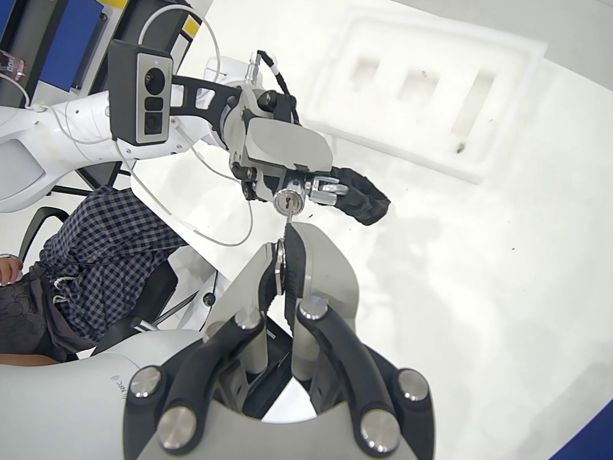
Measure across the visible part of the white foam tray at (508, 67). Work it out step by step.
True size ~ 31.3 cm
Opposite edges: (327, 52), (512, 115)
Size in pixels = sqrt((512 - 327)**2 + (115 - 52)**2) = 195 px
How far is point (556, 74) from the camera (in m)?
0.357
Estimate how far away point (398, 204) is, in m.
0.452
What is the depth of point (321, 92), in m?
0.468
